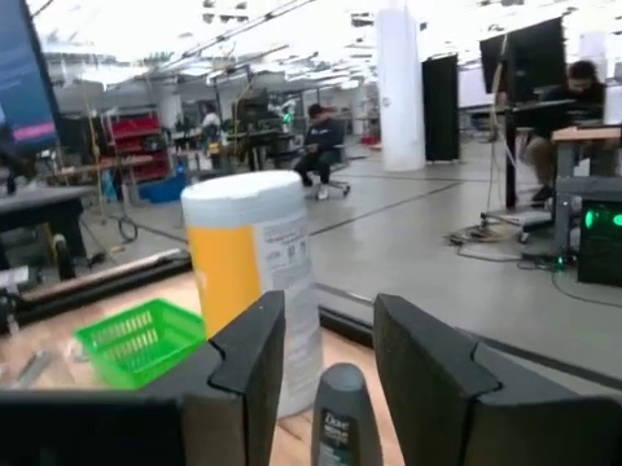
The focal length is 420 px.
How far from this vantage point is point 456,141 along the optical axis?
20.257ft

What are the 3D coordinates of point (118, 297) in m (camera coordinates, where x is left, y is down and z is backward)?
(0.337, 0.112, -0.717)

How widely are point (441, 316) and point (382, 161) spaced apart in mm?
4321

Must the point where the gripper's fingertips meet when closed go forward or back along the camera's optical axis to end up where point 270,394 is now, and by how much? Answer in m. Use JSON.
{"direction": "back", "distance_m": 0.029}

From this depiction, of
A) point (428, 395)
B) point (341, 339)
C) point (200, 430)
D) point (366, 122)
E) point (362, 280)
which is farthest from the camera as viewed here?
point (366, 122)

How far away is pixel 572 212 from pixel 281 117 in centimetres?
353.2

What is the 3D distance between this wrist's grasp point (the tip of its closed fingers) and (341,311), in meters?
0.444

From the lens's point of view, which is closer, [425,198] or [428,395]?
[428,395]

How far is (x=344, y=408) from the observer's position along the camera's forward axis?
0.252m

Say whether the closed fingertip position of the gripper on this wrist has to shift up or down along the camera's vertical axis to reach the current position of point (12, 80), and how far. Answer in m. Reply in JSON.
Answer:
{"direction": "up", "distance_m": 0.359}

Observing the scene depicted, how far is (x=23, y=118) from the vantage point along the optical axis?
36.53 inches

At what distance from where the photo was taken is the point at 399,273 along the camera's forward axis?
2.998 metres

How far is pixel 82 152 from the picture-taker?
16.027 feet

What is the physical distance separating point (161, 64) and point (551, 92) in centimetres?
472.2

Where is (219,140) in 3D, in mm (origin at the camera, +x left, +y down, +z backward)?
(1212, -1224, -5514)

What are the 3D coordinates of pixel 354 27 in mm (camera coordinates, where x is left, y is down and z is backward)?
(-617, -2945, -6062)

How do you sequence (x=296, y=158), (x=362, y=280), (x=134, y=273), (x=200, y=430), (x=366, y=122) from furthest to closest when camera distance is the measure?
(x=366, y=122)
(x=296, y=158)
(x=362, y=280)
(x=134, y=273)
(x=200, y=430)

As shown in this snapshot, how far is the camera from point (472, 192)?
16.247ft

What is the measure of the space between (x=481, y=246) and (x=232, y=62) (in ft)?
13.901

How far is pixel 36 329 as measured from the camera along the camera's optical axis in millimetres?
619

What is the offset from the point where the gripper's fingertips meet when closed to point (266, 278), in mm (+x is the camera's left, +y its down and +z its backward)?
(42, 19, -234)

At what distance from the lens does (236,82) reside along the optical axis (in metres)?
5.894

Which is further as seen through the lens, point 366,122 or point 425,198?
point 366,122

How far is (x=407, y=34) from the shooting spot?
18.183 ft

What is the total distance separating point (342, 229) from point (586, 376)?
260.6 cm

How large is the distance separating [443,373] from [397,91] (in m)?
6.129
